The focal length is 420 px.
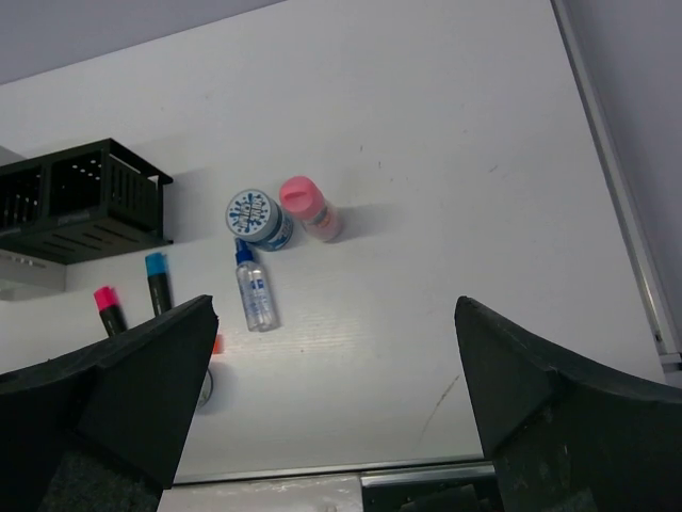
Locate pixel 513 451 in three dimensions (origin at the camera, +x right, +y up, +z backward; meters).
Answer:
(0.038, -0.046, -0.097)

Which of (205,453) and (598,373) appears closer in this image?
(598,373)

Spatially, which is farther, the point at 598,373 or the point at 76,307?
the point at 76,307

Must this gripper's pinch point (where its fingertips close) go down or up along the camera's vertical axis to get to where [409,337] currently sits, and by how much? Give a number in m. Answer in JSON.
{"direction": "down", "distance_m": 0.083}

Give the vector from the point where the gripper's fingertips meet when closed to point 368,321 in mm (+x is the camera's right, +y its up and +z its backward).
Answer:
(28, -66, -372)

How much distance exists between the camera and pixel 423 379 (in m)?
0.49

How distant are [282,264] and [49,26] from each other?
570 millimetres

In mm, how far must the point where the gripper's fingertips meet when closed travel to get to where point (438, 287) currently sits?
381

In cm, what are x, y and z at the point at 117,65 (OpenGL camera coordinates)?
(-40.7, 32.8, -72.3)

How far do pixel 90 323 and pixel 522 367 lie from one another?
67.5cm

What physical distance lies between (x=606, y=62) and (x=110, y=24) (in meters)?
0.76

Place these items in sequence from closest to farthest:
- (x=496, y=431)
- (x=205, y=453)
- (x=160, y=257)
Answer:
1. (x=496, y=431)
2. (x=205, y=453)
3. (x=160, y=257)

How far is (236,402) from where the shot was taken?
535 millimetres

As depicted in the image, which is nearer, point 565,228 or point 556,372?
point 556,372

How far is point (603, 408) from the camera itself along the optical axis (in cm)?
6.2

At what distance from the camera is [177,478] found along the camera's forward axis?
52.9cm

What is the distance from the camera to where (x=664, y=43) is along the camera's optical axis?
0.42 m

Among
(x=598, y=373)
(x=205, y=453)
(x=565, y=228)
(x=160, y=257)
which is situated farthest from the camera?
(x=160, y=257)

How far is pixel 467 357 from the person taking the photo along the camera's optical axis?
134 mm

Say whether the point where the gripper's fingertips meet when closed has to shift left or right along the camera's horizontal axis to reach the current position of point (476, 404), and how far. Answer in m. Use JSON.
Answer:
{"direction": "right", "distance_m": 0.043}

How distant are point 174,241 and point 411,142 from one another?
37.0 centimetres

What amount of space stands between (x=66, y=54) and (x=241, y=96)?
0.37 m

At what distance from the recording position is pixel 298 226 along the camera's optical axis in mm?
573

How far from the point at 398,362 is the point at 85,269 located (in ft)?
1.62

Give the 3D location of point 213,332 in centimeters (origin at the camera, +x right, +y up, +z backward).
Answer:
(-4.9, -2.8, -14.9)

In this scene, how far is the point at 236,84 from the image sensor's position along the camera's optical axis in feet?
2.15

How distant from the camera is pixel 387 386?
0.50 m
